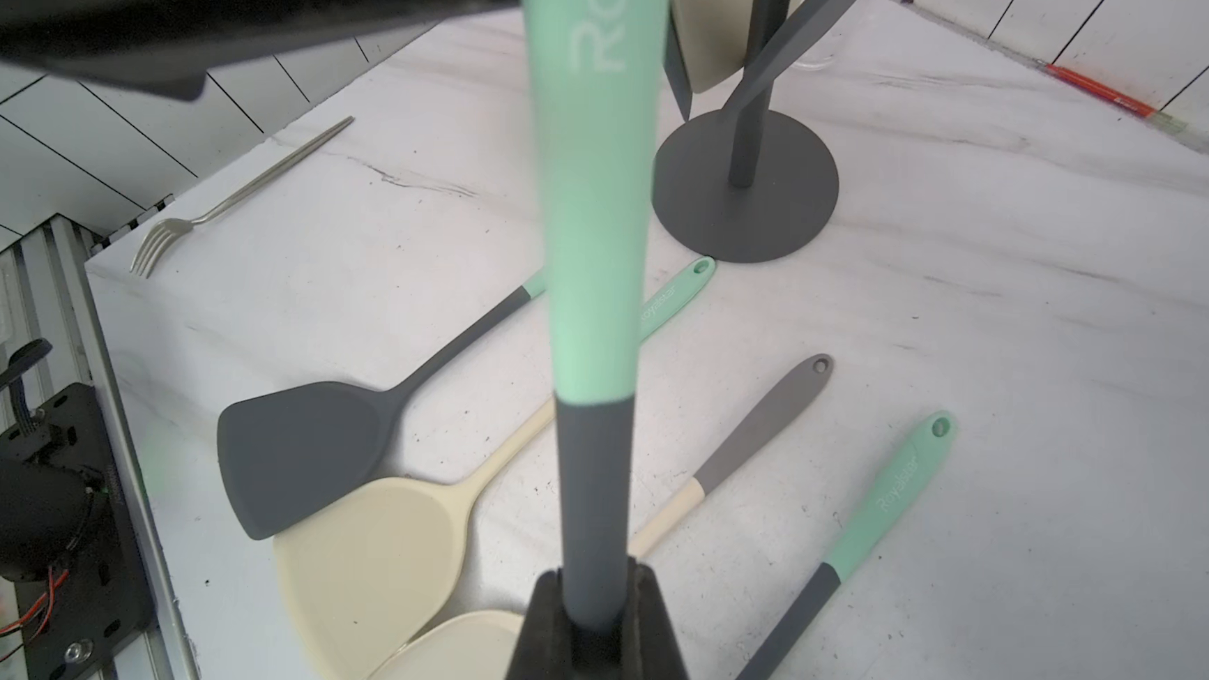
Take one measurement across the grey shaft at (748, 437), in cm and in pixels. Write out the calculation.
Real span: about 11.6 cm
Opposite edges: (700, 486), (830, 356)
Apparent span = sqrt((830 - 700)^2 + (486 - 356)^2) = 184 px
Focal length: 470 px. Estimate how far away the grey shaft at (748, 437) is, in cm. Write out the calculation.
Depth = focal length * real span / apparent span = 470 * 11.6 / 184 = 29.6 cm
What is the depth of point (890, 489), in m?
0.26
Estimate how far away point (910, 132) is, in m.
0.36
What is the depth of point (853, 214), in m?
0.34
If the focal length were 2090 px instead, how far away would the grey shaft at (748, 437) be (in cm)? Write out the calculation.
Depth = focal length * real span / apparent span = 2090 * 11.6 / 184 = 131.8 cm
